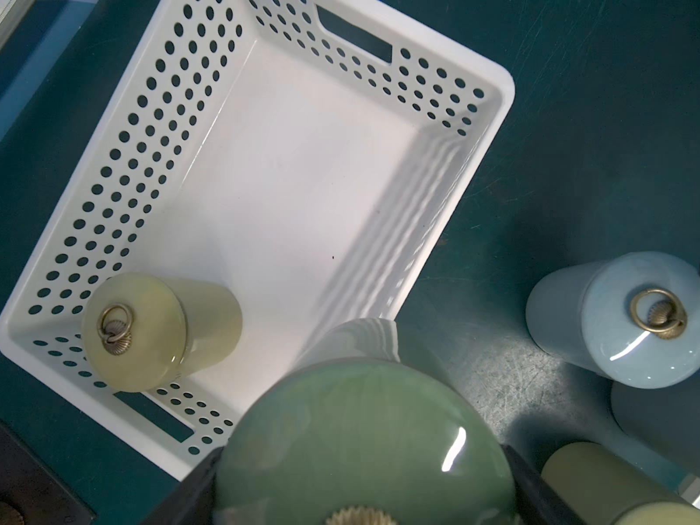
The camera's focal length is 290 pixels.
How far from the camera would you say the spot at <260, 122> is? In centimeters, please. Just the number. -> 30.2
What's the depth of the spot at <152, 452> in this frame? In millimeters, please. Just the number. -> 207
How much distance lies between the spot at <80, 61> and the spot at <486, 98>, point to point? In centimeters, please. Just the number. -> 40.6
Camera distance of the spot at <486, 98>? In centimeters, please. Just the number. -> 21.3
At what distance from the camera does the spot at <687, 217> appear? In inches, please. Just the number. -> 9.6
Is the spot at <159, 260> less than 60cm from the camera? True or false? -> true
